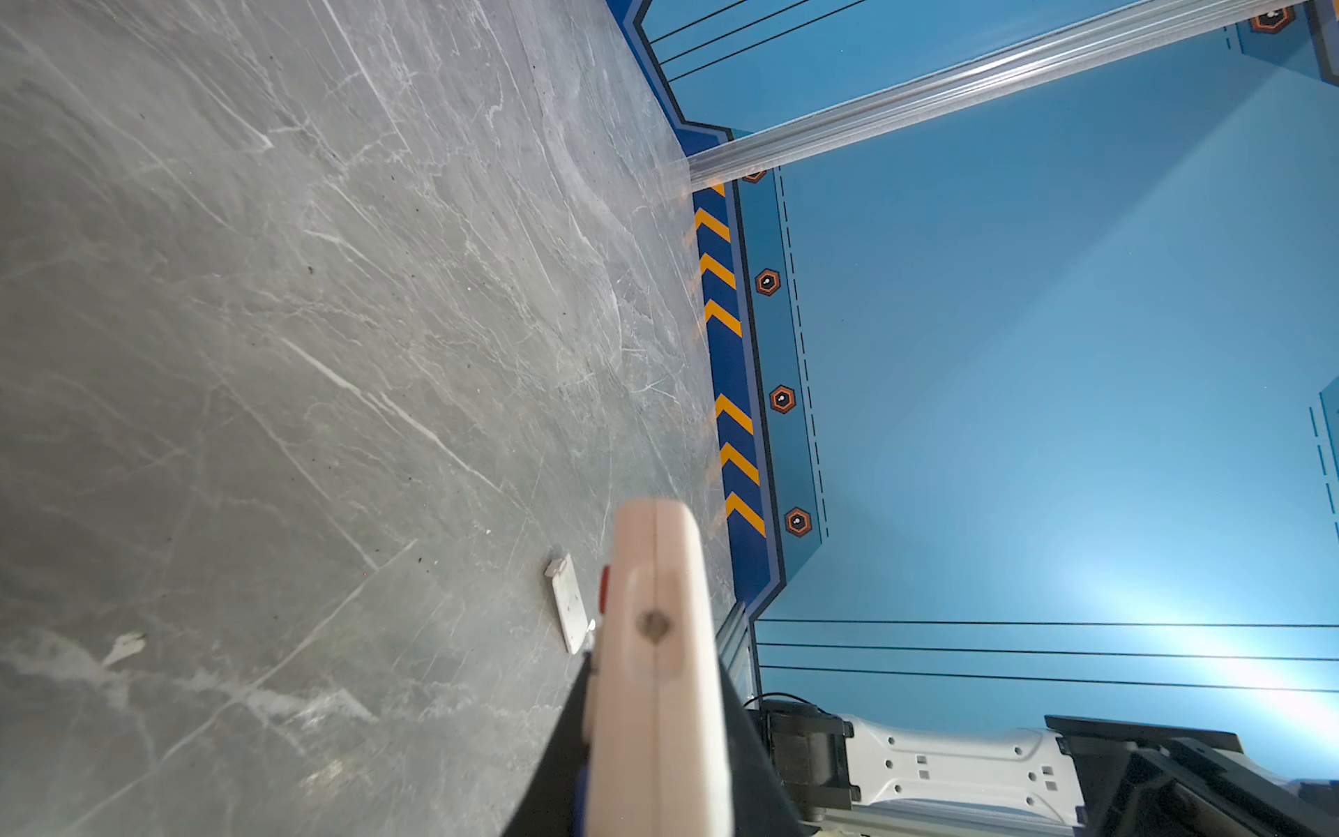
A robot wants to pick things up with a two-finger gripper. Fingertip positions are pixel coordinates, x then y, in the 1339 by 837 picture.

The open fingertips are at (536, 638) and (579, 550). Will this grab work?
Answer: Yes

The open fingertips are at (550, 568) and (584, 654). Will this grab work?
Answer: No

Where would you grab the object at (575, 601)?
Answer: [[533, 640], [581, 550]]

